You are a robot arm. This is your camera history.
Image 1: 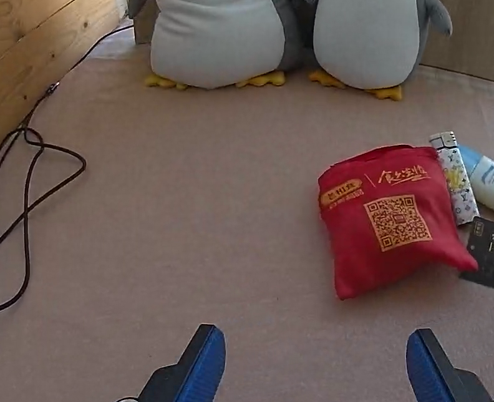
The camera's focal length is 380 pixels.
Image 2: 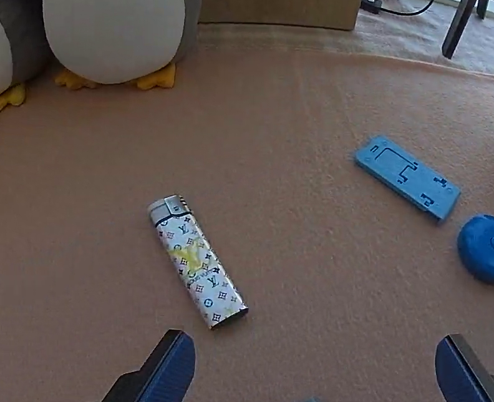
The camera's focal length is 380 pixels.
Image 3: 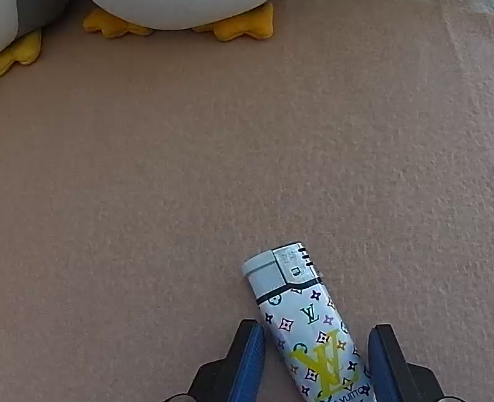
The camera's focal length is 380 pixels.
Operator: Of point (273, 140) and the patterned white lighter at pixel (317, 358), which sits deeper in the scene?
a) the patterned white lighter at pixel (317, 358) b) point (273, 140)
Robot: b
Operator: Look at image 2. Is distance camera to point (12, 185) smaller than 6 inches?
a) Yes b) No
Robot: b
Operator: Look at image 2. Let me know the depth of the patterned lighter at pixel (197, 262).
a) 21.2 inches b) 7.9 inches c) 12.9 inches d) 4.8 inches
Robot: b
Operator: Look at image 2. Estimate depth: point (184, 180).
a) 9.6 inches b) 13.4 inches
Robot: a
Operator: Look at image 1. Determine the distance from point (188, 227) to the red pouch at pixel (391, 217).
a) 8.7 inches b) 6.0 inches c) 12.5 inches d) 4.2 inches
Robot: b
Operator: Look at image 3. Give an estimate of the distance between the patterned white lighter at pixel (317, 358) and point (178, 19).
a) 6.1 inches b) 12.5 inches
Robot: a
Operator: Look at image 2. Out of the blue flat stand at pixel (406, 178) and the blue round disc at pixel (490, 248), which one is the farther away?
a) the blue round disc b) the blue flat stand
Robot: b
